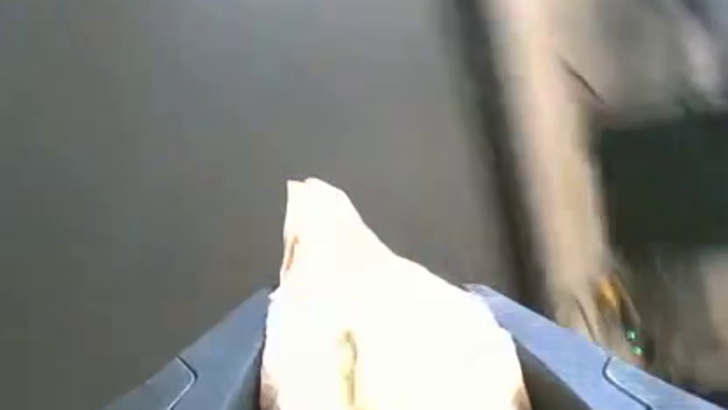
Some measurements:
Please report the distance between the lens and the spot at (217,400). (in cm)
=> 6.3
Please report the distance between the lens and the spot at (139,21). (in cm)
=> 23.9
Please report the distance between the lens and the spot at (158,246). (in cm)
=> 23.1
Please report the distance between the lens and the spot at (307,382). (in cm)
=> 7.6
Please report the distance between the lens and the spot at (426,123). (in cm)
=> 37.3
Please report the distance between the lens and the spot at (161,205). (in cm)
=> 23.4
